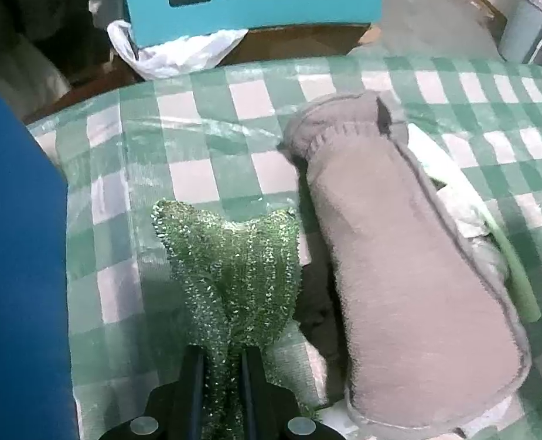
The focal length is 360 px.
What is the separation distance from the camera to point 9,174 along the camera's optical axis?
0.15 metres

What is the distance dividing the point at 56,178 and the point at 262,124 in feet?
0.51

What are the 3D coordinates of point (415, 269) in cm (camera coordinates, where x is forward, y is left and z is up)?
(17.4, -7.5, -2.4)

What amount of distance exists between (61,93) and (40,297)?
2.104 ft

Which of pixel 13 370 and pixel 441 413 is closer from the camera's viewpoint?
pixel 13 370

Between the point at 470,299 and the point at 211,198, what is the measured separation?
0.17 metres

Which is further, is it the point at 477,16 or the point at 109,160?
the point at 477,16

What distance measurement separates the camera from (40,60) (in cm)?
56.8

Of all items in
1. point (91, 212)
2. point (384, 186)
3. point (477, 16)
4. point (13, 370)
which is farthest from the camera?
point (477, 16)

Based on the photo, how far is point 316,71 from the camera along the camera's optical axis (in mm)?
291

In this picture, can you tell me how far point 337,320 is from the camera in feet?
0.58

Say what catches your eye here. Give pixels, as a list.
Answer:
- green mesh cloth [229,273]

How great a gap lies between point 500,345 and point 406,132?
15.2cm

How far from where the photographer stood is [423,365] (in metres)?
0.15

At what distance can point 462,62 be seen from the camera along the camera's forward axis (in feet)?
1.05

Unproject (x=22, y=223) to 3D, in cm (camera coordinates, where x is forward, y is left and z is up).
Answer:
(15.7, 13.0, 0.2)

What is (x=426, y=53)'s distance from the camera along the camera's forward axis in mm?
948

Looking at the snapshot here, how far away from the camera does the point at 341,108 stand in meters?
0.22
